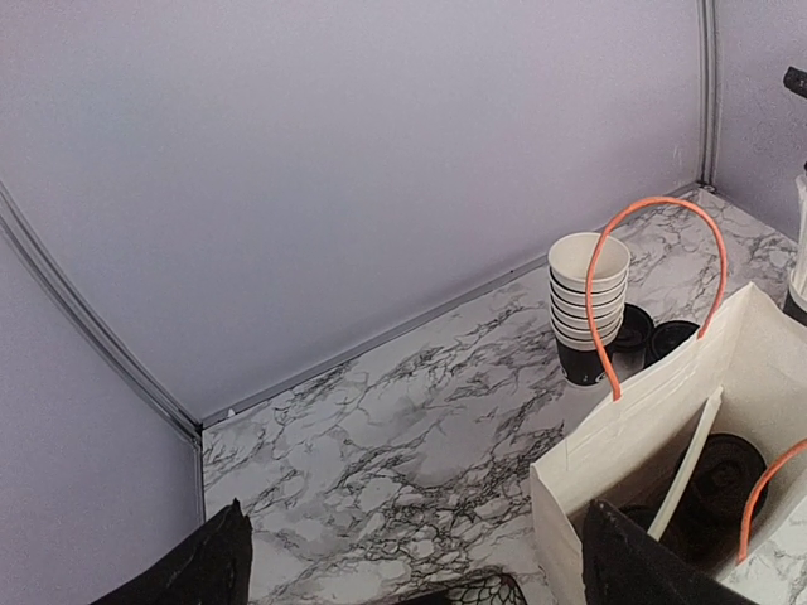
<question>What left-right shift would put the TCP in line with the bag near column 749, row 349, in cm? A rough figure will do.</question>
<answer>25 cm to the right</answer>
<question>How far from the camera would you say the bag near column 749, row 349 is, in cm? A rough figure will do.</question>
<answer>25 cm</answer>
